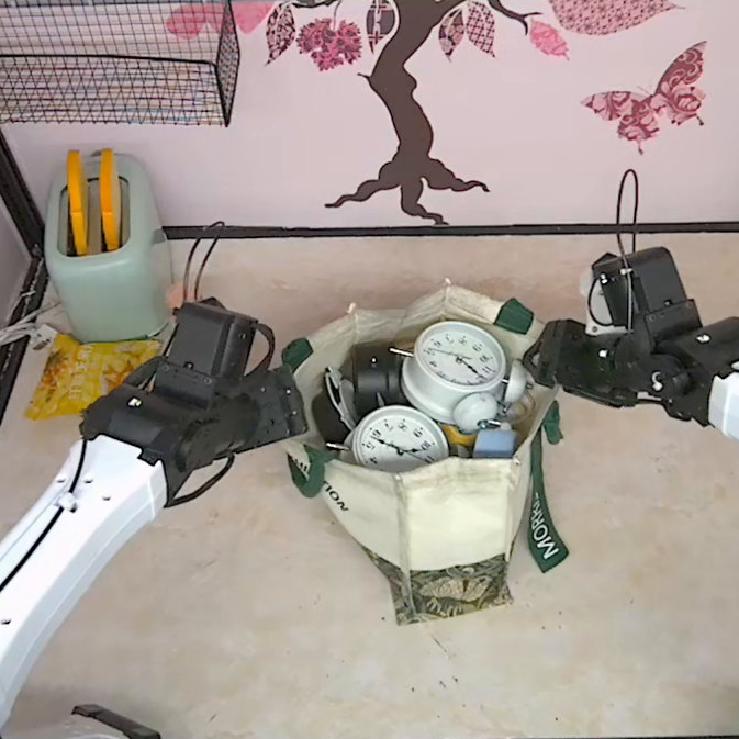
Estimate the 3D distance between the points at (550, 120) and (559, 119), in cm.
1.3
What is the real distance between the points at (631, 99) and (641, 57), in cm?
7.0
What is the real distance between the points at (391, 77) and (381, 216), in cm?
24.1
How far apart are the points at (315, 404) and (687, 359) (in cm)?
45.1
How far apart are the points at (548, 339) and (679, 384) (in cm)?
19.1
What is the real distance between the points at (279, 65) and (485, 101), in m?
0.294
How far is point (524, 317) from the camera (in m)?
0.867
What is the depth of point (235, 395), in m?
0.711
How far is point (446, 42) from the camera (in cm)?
105.1
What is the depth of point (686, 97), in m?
1.126
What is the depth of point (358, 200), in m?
1.244
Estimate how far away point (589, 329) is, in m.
0.787
